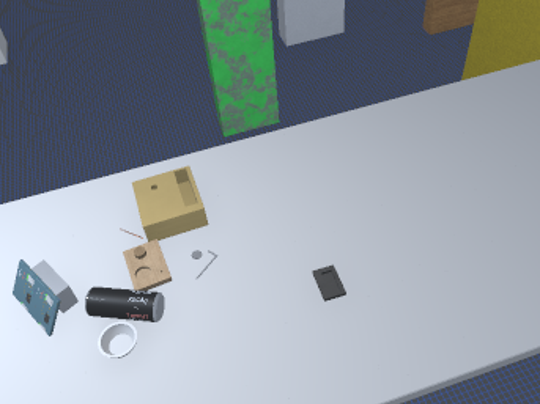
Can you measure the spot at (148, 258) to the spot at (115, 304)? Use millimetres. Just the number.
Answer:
131
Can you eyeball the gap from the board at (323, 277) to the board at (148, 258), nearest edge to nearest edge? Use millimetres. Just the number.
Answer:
268
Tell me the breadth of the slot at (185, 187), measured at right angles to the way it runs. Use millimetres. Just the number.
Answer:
27
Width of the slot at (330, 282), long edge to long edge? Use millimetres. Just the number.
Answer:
21
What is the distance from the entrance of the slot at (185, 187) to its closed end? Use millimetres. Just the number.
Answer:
39
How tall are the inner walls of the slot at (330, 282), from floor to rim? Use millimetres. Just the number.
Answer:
6
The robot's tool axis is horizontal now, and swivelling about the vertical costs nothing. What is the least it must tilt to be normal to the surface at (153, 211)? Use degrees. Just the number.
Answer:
90
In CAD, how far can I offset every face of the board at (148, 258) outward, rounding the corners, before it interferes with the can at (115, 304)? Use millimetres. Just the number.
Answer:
12
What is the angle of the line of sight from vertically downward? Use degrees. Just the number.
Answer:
41
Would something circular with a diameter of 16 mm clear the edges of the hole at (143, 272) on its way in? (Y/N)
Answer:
Y
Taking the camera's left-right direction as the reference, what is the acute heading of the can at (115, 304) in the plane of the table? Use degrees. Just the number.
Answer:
8
